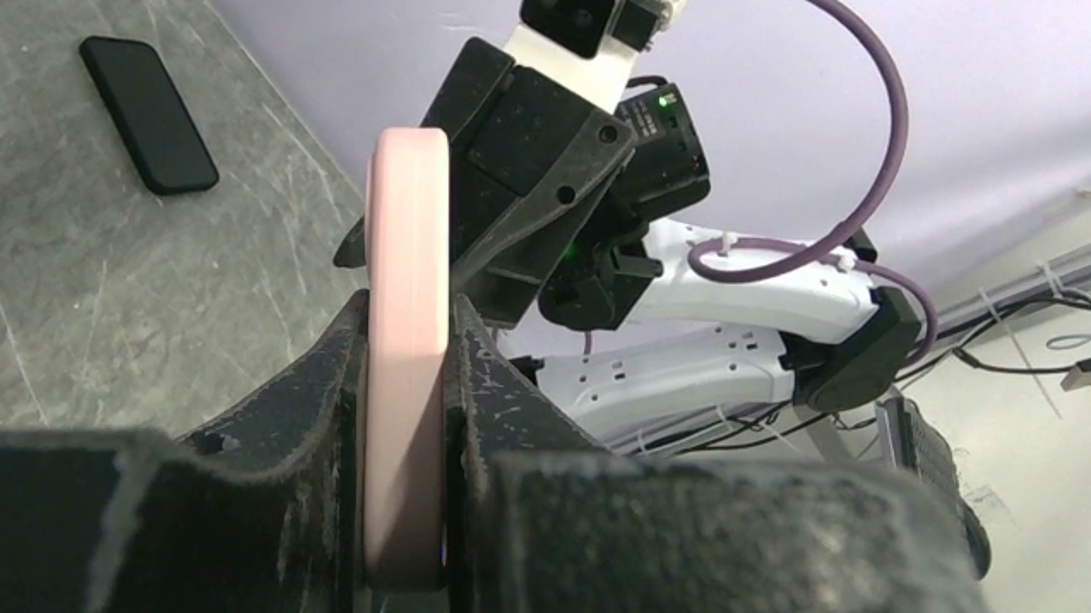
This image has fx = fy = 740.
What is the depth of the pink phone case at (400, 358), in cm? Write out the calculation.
Real size ≈ 1.1 cm
Endpoints: (368, 358), (442, 359)
Apparent size = √((442 − 368)² + (359 − 358)²) = 74 px
Depth = focal length × real size / apparent size = 740 × 1.1 / 74 = 11.0 cm
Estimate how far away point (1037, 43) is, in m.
0.716
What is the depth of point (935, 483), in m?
0.780
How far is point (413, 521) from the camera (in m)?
0.101
